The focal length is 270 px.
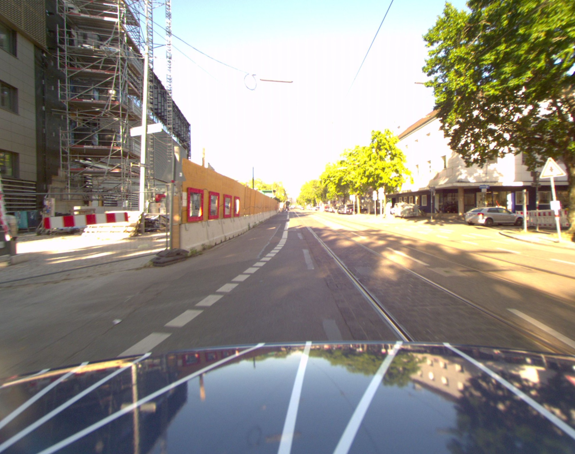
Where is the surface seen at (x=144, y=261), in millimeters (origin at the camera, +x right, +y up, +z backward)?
(-3840, -926, -7769)

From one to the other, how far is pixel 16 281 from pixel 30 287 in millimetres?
712

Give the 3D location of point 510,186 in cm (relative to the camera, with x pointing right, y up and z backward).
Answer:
(1997, 356, -2203)

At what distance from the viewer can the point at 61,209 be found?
63.6 ft

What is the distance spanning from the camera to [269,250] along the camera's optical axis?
10313 millimetres

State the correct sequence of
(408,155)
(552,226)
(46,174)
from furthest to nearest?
(408,155) > (46,174) > (552,226)

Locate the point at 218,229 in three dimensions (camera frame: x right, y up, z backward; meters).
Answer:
(-2.89, -0.06, -11.78)

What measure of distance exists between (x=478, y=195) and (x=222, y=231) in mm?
26432

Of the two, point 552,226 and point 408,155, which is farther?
point 408,155

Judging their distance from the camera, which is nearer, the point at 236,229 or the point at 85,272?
the point at 85,272

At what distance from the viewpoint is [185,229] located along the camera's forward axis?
8609 millimetres

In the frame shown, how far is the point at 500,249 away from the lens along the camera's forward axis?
10.1 meters

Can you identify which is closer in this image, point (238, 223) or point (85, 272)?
point (85, 272)

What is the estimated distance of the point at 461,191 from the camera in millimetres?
24204

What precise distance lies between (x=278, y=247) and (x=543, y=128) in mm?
14449

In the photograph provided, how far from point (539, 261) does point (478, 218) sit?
11.4 meters

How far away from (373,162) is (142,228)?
24949 mm

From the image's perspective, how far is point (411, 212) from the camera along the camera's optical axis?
27.6m

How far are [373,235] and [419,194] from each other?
2170cm

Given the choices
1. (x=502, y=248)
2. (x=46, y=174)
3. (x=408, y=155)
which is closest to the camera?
(x=502, y=248)

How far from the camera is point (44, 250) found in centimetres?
1129

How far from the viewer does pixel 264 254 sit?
9.39 metres

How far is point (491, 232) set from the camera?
15.7 m
